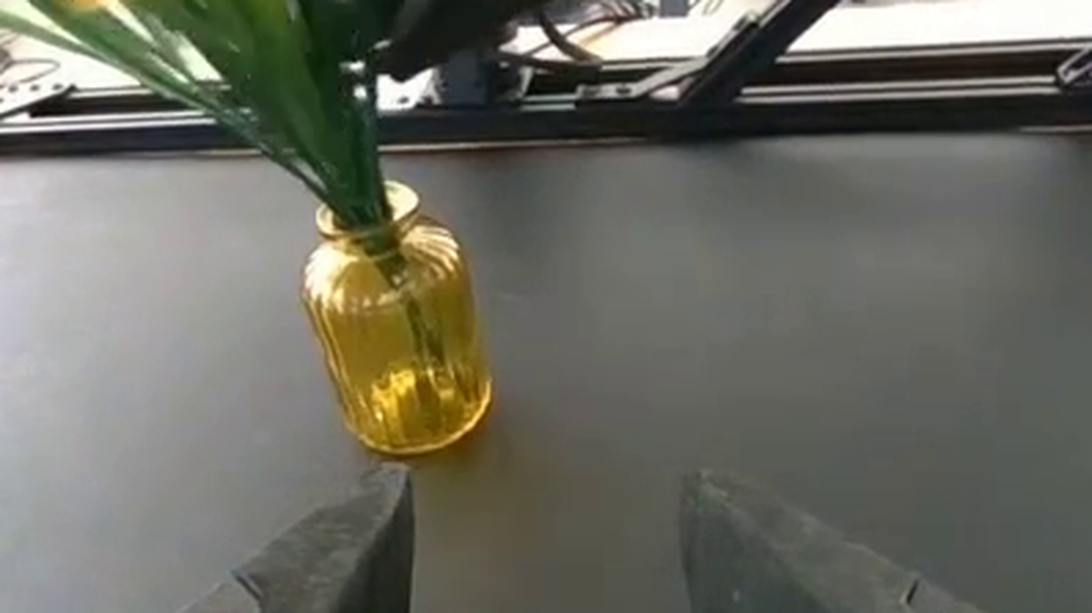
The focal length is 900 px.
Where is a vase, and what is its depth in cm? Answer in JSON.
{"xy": [389, 276], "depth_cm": 30.4}
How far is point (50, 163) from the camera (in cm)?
61.6
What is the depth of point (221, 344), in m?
0.427
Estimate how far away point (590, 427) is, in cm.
34.9
